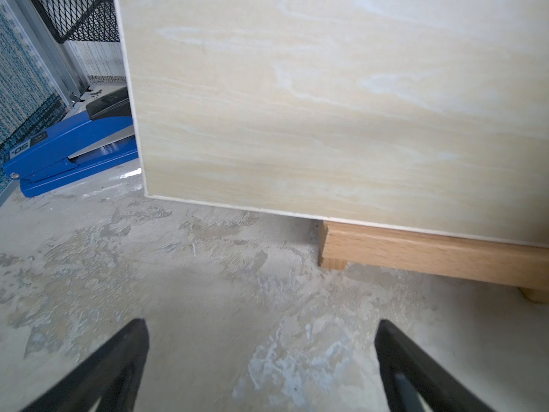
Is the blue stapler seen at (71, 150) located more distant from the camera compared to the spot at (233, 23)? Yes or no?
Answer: Yes.
